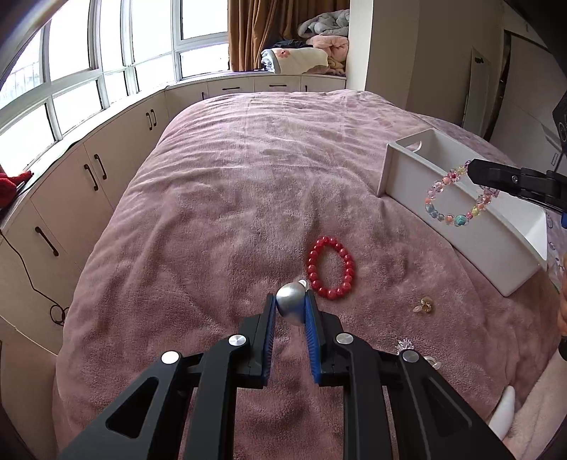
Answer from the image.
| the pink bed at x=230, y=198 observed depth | 29.7 centimeters |
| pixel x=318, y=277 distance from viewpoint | 22.9 centimeters |
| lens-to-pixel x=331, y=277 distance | 23.3 centimeters |
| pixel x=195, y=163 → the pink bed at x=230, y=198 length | 13.6 centimeters |
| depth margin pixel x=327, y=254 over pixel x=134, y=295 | 6.3 centimeters |
